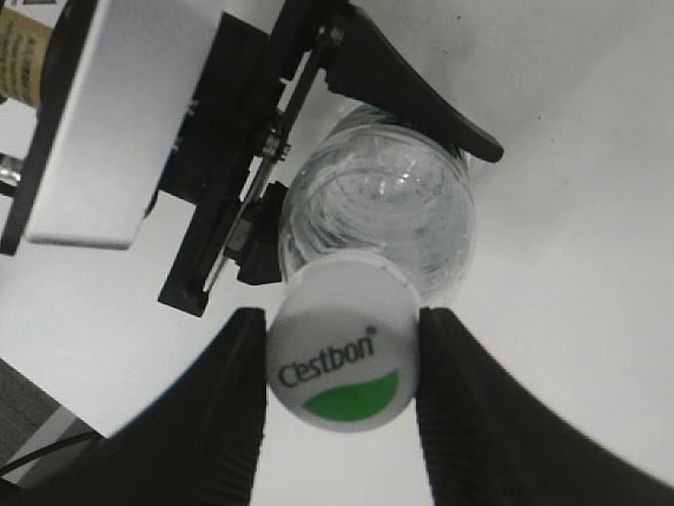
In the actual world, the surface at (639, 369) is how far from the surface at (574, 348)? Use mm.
26 mm
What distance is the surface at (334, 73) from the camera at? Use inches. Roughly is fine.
7 in
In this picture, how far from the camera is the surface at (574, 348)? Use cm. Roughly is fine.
25 cm
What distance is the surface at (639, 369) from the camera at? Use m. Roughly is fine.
0.25 m
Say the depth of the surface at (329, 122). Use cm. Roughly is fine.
27 cm
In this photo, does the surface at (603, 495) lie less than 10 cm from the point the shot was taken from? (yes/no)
Yes
